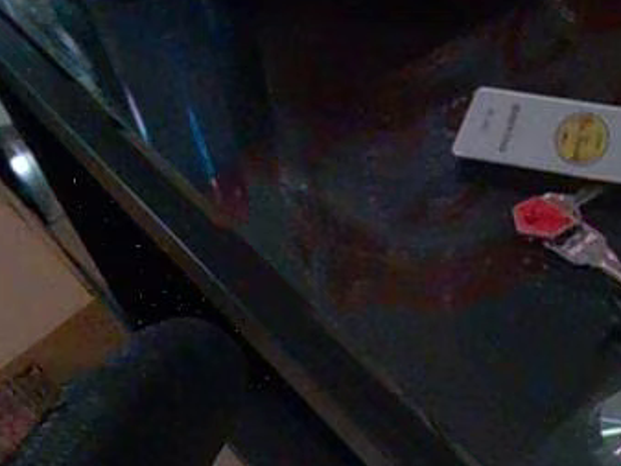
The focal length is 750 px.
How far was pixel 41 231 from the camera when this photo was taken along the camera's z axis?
0.752 m

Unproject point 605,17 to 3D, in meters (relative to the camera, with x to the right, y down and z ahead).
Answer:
(0.145, -0.106, 0.359)

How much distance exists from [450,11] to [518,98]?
7.9 cm

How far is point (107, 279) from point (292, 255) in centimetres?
46.3

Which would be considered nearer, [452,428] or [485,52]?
[452,428]

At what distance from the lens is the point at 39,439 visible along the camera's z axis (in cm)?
7.0

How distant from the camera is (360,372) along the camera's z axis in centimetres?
26.9

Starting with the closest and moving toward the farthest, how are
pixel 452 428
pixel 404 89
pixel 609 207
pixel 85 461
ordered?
pixel 85 461
pixel 452 428
pixel 609 207
pixel 404 89

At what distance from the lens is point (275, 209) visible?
1.020 feet

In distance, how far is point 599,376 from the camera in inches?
9.41

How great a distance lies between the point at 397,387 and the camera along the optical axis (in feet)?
0.824

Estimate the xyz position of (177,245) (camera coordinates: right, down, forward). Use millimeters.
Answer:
(-67, 8, 392)

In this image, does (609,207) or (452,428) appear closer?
(452,428)

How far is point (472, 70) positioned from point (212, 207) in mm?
136

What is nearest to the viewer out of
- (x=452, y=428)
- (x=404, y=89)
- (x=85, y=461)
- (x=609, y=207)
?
(x=85, y=461)

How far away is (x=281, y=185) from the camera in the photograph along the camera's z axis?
1.046 ft

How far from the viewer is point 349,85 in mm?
353

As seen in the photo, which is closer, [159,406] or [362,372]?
[159,406]

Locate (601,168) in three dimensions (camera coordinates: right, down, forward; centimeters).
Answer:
(11.7, -2.6, 29.0)

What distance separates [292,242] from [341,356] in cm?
5.1

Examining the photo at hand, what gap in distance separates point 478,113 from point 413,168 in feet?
0.129

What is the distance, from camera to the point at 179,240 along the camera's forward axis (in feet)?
1.259

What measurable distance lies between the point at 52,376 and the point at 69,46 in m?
0.490
